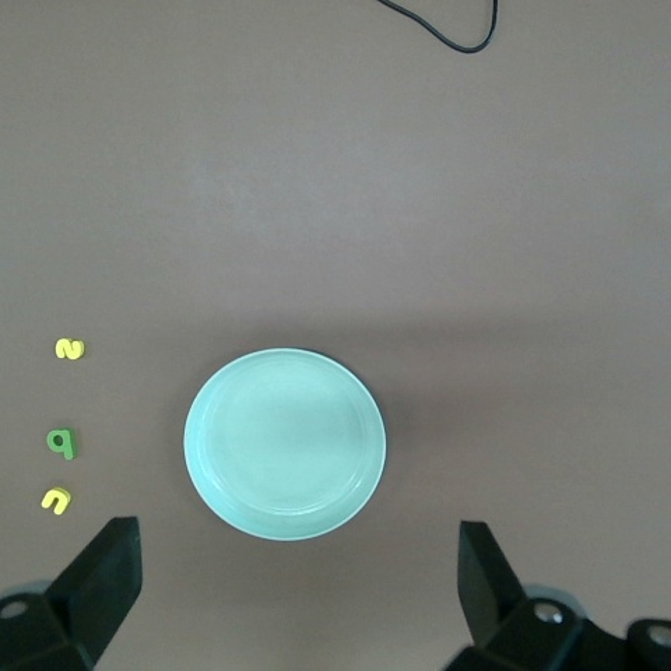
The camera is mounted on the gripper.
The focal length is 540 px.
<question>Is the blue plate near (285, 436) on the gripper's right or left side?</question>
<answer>left</answer>
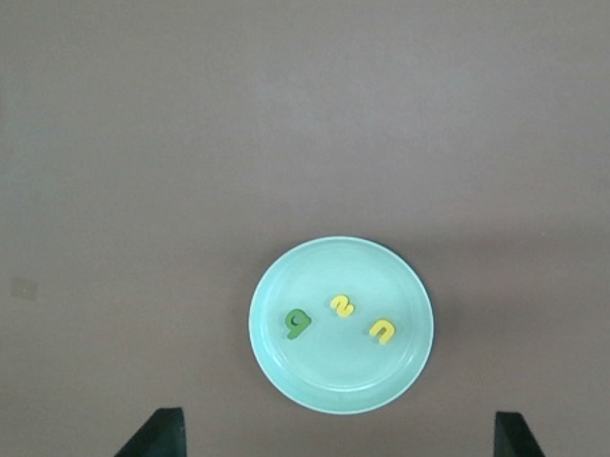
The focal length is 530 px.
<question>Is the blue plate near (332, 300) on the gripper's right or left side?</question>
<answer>left</answer>
